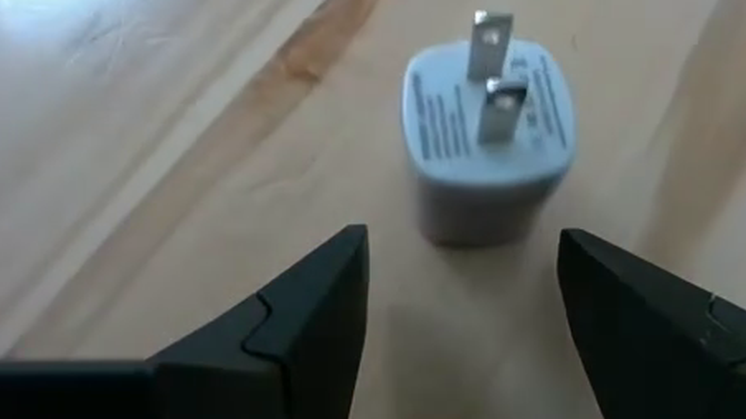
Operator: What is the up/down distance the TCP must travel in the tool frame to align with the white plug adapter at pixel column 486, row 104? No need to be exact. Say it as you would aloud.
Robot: thirty-six millimetres up
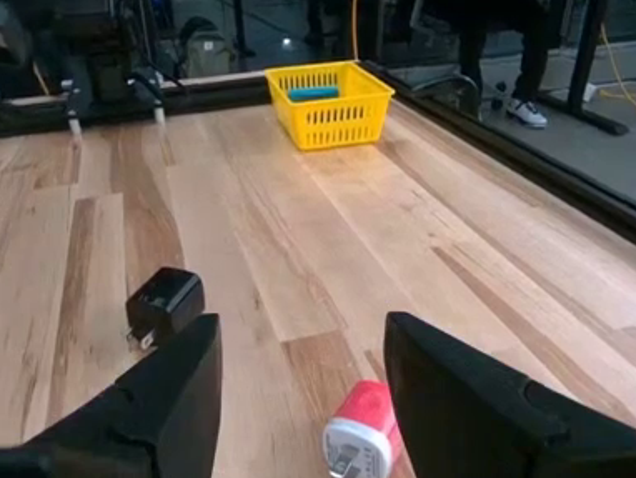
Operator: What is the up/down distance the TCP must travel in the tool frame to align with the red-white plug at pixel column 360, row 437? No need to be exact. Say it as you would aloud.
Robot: ninety-seven millimetres down
